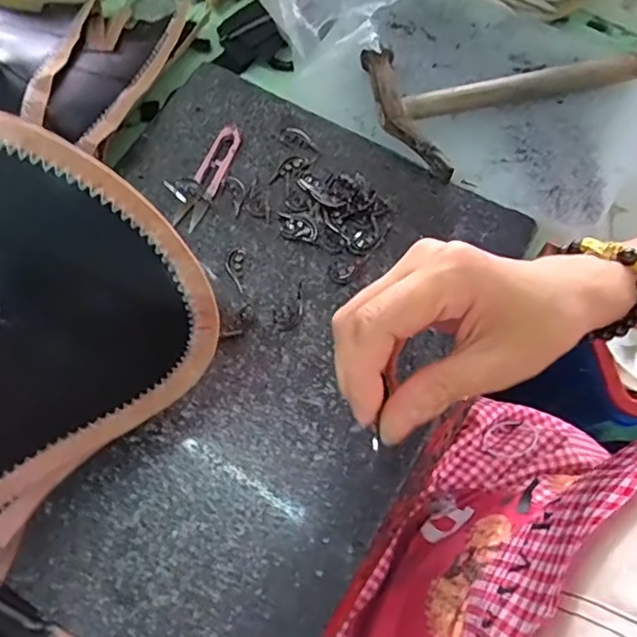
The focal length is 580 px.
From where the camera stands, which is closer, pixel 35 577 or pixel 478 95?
pixel 35 577

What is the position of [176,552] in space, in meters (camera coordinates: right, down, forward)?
(-0.095, 0.157, 0.392)

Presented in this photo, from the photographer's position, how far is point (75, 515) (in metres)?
0.401

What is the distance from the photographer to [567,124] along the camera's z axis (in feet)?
1.718

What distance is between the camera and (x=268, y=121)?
0.514 meters

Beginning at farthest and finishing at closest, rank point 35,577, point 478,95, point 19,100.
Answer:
1. point 478,95
2. point 19,100
3. point 35,577

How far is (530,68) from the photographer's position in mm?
538

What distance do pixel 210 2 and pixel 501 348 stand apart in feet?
1.652

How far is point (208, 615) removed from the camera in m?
0.379

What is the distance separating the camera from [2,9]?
0.508 metres

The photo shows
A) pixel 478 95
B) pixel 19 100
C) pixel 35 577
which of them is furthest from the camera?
pixel 478 95

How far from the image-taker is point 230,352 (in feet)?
1.450

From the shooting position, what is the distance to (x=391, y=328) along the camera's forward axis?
22.0 cm

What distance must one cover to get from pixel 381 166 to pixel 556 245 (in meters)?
0.164

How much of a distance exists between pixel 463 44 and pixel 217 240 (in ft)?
0.967

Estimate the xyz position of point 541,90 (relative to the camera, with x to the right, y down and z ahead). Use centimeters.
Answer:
(19.7, -20.1, 51.5)

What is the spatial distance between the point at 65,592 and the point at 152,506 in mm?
75

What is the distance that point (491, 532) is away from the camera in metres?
0.434

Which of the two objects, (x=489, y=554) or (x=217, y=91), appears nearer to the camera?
(x=489, y=554)

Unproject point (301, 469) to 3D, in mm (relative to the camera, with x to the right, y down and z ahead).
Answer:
(-12, 106, 410)

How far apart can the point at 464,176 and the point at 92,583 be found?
1.367 feet

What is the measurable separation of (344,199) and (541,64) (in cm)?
23.7

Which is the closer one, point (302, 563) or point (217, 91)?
point (302, 563)
